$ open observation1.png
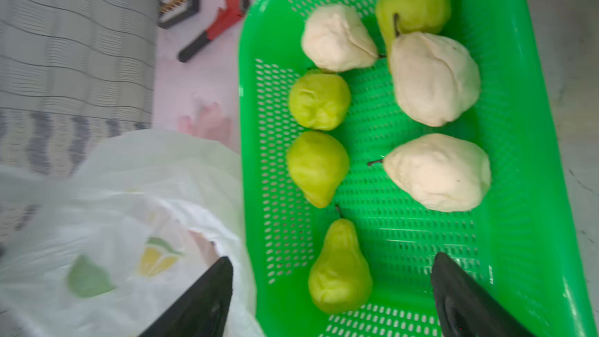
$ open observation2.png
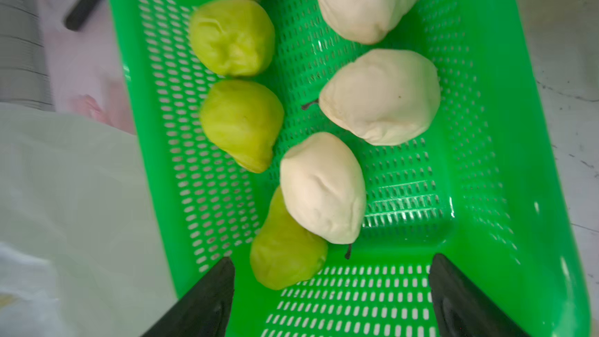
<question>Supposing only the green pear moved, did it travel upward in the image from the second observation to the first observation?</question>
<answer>No</answer>
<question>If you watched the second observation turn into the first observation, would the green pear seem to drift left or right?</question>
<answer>Right</answer>
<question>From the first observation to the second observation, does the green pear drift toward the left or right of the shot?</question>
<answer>Left</answer>
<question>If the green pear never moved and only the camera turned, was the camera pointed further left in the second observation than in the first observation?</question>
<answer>No</answer>
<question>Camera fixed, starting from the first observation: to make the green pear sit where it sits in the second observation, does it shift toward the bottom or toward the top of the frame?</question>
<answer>Toward the top</answer>
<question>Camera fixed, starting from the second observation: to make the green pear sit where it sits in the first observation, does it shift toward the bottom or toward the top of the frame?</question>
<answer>Toward the bottom</answer>
